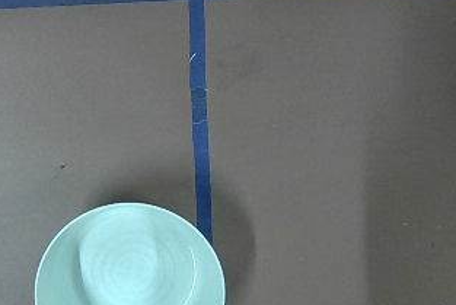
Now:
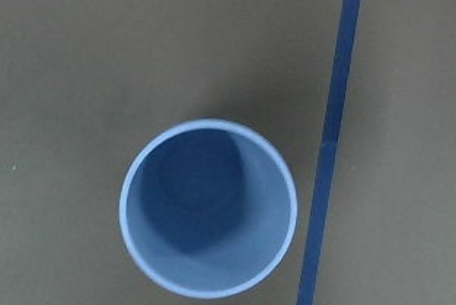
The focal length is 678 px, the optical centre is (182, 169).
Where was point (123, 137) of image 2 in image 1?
out of view
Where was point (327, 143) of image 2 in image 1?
out of view
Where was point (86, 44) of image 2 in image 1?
out of view
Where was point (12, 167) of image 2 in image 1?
out of view
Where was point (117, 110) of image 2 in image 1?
out of view
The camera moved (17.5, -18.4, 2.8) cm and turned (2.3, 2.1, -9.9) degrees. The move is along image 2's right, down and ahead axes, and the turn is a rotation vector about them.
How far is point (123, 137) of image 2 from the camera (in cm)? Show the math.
In image 1: out of view, so can't triangulate
Depth ~ 39.5 cm
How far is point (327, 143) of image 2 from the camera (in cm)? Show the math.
In image 1: out of view, so can't triangulate
Depth ~ 39.9 cm
